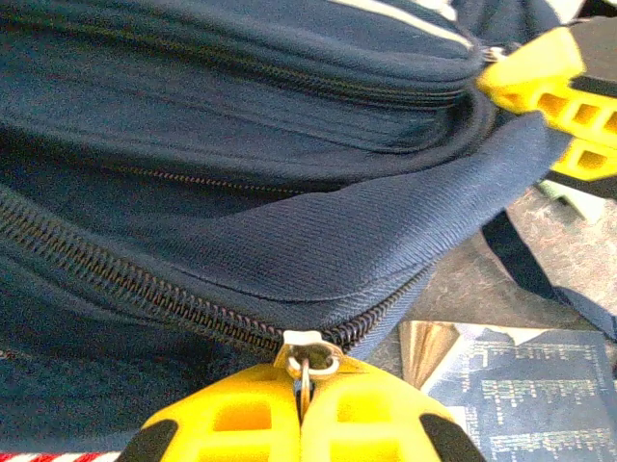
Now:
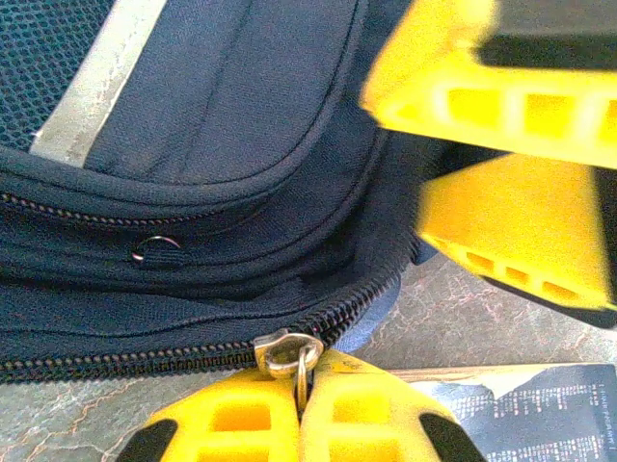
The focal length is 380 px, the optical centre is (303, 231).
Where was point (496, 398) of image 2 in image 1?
[517, 345]
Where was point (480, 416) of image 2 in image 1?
[506, 355]
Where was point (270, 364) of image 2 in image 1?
moved
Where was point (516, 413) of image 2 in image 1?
[531, 357]
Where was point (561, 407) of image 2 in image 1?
[563, 357]
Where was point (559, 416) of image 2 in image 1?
[562, 363]
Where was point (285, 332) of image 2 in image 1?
moved
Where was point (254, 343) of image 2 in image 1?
moved
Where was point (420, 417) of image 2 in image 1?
on the gripper
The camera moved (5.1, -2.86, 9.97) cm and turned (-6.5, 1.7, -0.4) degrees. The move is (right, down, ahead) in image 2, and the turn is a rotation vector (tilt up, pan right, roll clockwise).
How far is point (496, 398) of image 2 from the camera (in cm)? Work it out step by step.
In image 1: (517, 345)
Lens distortion: small
With the camera's turn undone = (517, 345) rotated by (6.5, -1.7, 0.4) degrees = (496, 299)
Parallax in y = 299 - 398 = -99 px
Pixels from centre = 299 - 231 = 68 px
Depth = (focal length × move down - pixels from centre × move ahead) / parallax = (380 × (-2.86) - 68 × 9.97) / (-99) = (-1086.8 - 677.96) / (-99) = -1764.76 / (-99) = 17.8 cm
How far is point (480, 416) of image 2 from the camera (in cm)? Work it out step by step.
In image 1: (506, 355)
Lens distortion: small
With the camera's turn undone = (506, 355) rotated by (6.5, -1.7, 0.4) degrees = (485, 309)
Parallax in y = 309 - 416 = -107 px
Pixels from centre = 309 - 231 = 78 px
Depth = (focal length × move down - pixels from centre × move ahead) / parallax = (380 × (-2.86) - 78 × 9.97) / (-107) = (-1086.8 - 777.66) / (-107) = -1864.46 / (-107) = 17.4 cm
